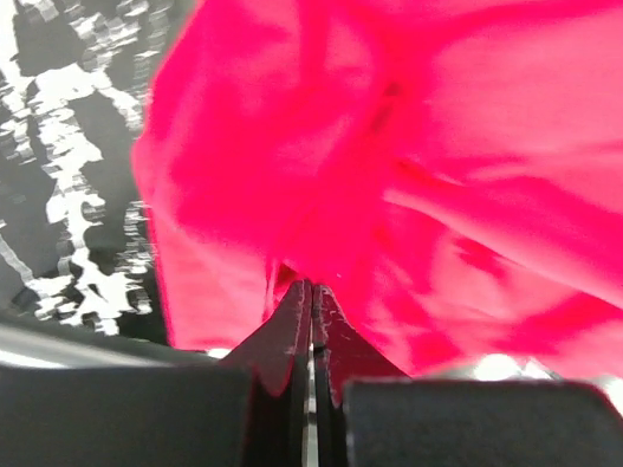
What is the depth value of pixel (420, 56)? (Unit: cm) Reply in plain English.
Roughly 17 cm.

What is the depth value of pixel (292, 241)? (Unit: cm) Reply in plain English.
Roughly 19 cm.

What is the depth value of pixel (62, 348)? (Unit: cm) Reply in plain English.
Roughly 29 cm.

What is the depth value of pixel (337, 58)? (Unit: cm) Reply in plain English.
Roughly 17 cm.

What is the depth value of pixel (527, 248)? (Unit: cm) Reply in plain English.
Roughly 18 cm.

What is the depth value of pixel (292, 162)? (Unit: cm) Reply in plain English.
Roughly 18 cm.

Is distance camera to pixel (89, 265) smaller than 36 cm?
yes

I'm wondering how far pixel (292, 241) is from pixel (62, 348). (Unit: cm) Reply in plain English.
That's roughly 20 cm.

